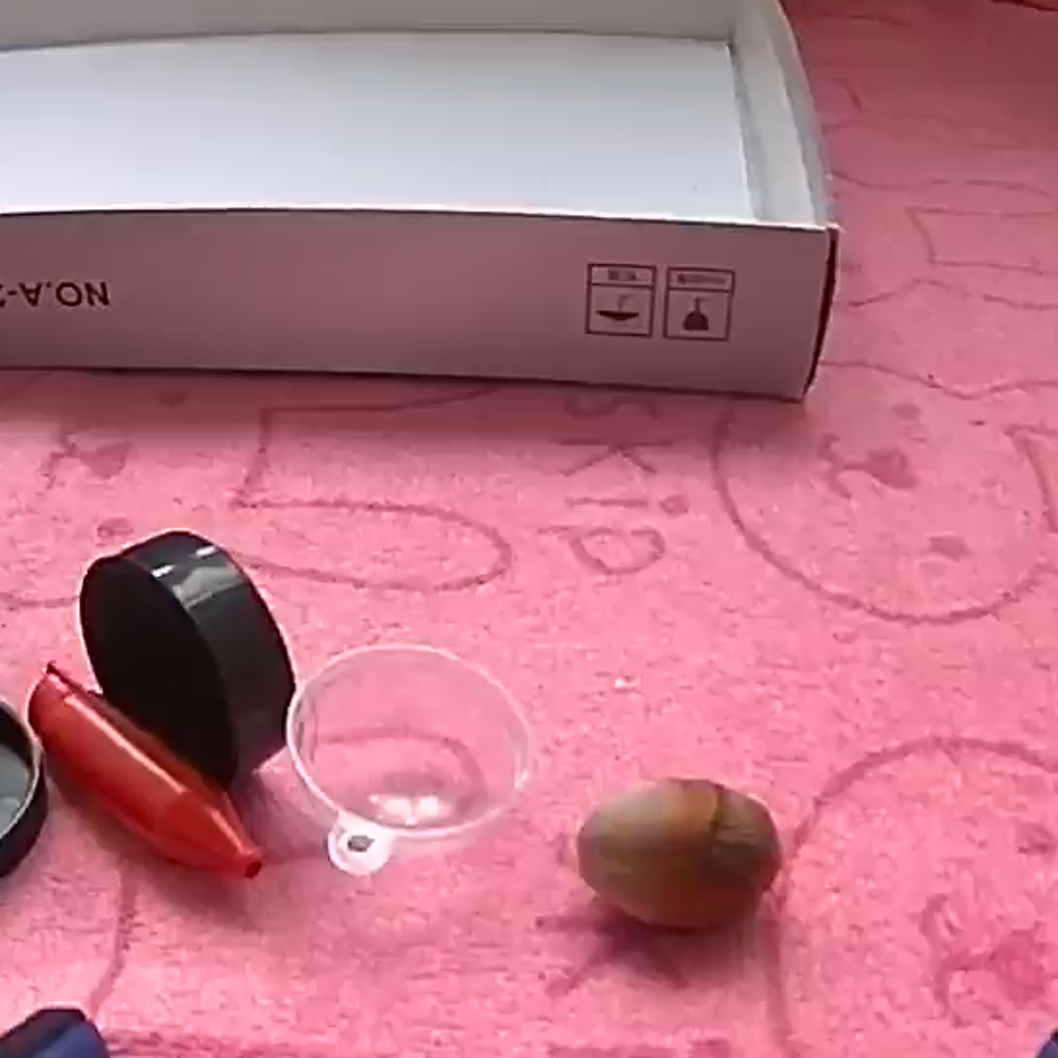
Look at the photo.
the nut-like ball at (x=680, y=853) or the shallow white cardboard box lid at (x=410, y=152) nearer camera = the nut-like ball
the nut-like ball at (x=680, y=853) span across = 2.4 centimeters
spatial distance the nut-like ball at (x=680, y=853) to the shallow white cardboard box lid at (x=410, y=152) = 24.5 centimeters
